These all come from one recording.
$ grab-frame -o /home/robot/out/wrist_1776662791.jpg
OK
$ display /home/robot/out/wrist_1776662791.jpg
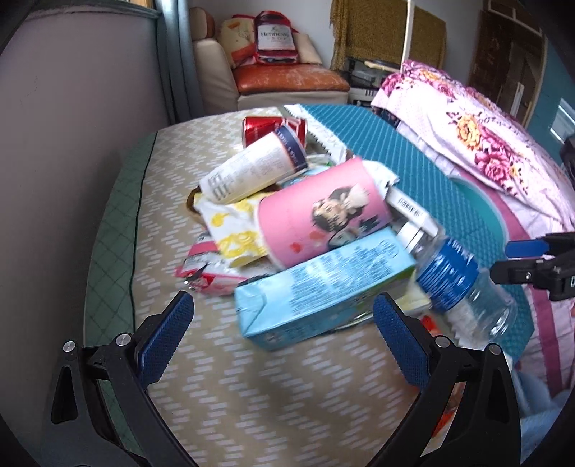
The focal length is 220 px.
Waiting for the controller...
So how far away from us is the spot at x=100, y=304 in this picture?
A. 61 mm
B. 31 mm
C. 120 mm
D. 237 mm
D. 237 mm
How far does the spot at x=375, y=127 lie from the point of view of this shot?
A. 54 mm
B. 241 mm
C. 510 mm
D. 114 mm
C. 510 mm
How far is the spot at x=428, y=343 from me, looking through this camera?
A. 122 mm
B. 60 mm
B. 60 mm
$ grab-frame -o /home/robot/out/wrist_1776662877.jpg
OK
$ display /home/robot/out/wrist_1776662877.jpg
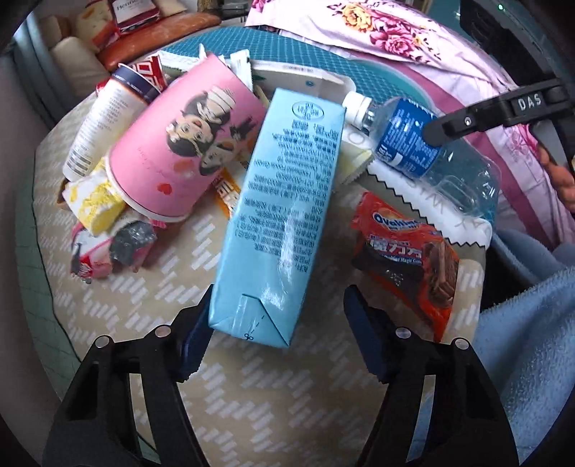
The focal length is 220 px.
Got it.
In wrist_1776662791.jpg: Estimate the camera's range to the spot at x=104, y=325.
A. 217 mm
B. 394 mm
A. 217 mm
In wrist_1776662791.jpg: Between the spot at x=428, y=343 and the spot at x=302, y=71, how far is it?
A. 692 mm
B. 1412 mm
B. 1412 mm
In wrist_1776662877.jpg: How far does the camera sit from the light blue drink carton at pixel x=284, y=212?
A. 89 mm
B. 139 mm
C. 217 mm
A. 89 mm
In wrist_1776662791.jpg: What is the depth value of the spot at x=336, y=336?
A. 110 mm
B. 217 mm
B. 217 mm
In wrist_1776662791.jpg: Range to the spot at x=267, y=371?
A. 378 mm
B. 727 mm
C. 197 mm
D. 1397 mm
C. 197 mm
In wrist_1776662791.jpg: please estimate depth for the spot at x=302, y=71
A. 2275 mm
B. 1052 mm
B. 1052 mm
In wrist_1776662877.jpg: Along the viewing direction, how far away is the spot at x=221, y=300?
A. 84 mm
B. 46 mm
A. 84 mm
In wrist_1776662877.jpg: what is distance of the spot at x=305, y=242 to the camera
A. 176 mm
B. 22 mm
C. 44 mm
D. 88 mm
D. 88 mm
